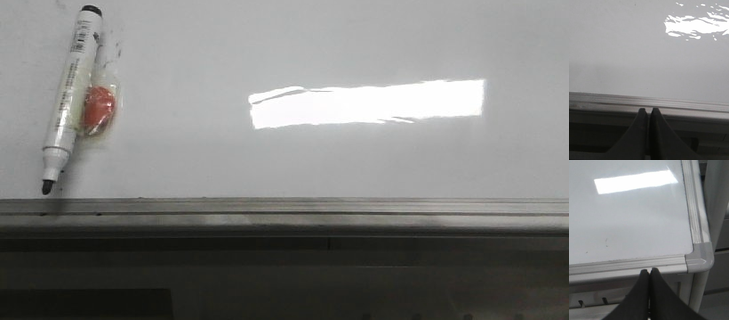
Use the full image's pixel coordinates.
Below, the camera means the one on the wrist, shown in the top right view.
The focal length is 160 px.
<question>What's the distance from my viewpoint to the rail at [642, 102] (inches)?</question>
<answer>7.3</answer>
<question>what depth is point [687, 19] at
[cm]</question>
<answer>19.6</answer>
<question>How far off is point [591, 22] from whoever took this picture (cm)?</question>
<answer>19.8</answer>
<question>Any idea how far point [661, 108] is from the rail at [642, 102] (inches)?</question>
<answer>0.9</answer>
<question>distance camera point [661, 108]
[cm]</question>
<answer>18.4</answer>
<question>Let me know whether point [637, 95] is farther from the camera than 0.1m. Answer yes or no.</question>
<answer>Yes</answer>
